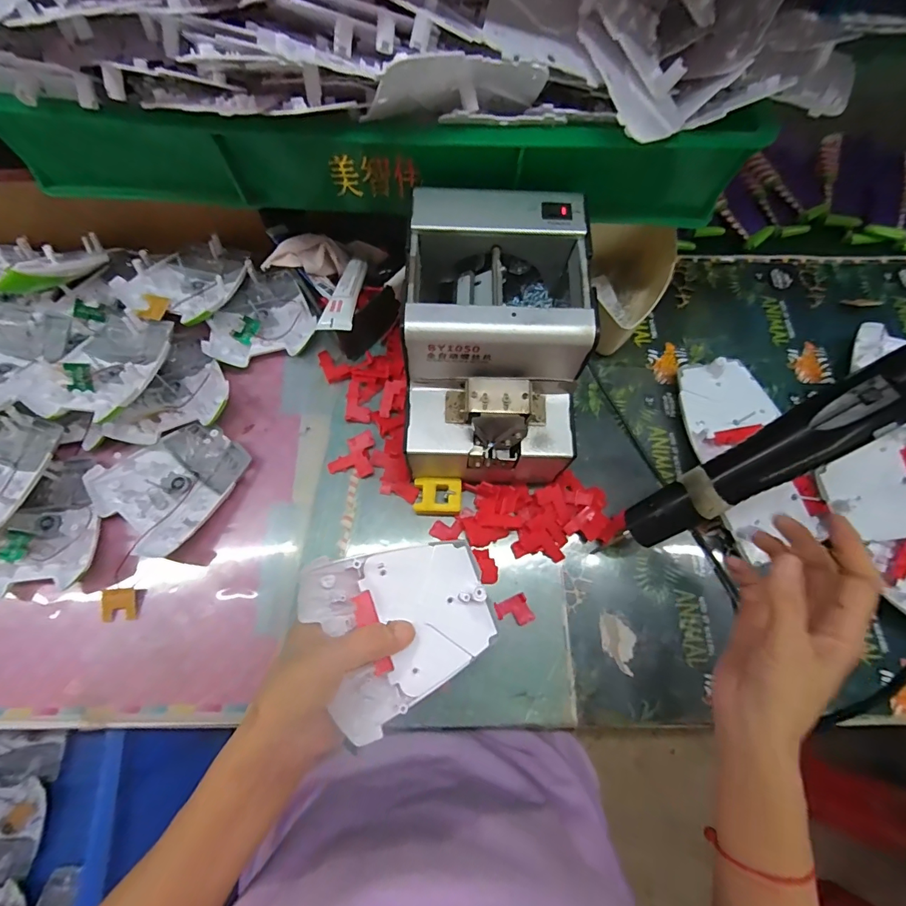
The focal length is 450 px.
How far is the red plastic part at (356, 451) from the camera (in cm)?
39.8
